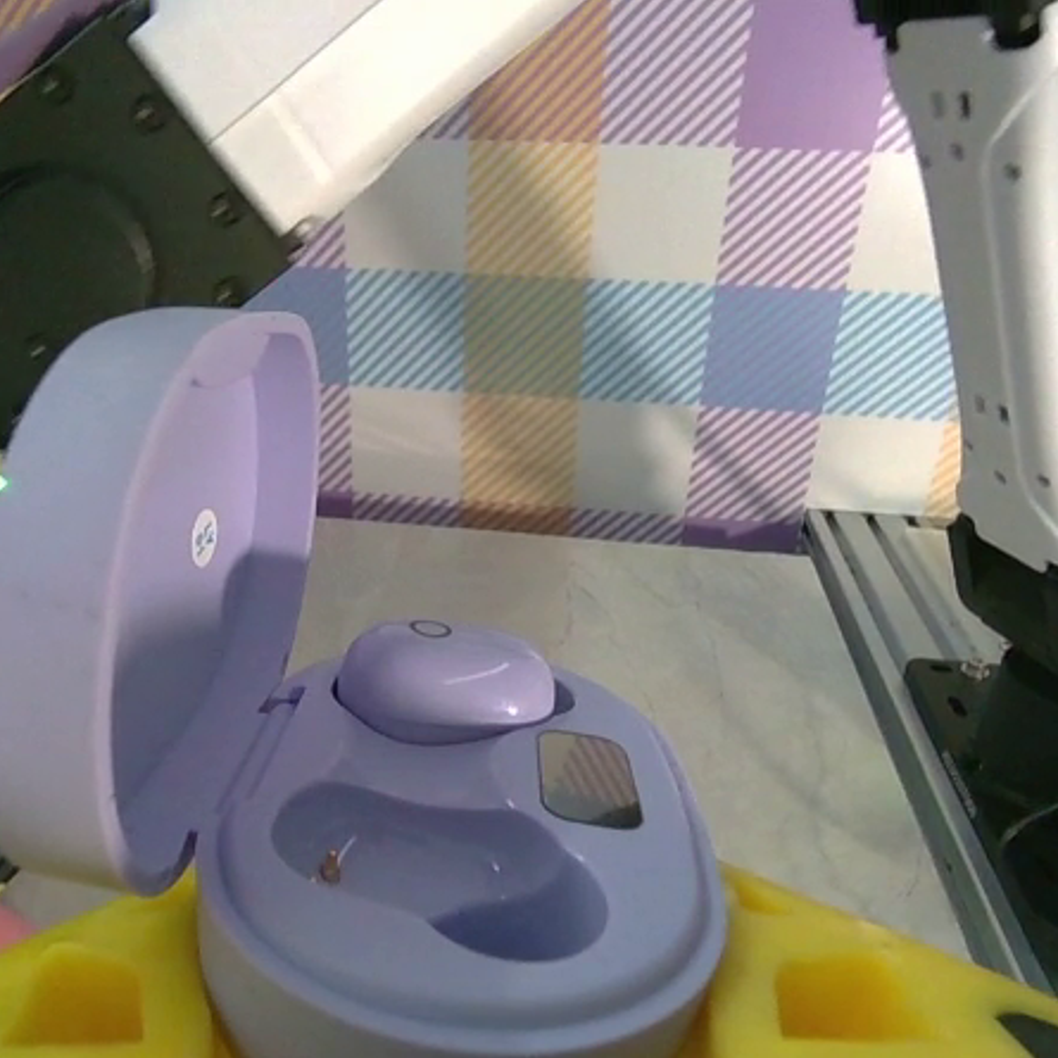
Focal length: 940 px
Between the seated earbud located at x=441, y=678 and the lilac charging case located at x=422, y=945, which is nearer the lens? Answer: The lilac charging case.
Please estimate the real-world length of the seated earbud located at x=441, y=678, taking its longest visible dimension. Use meters. Answer: 0.022 metres.
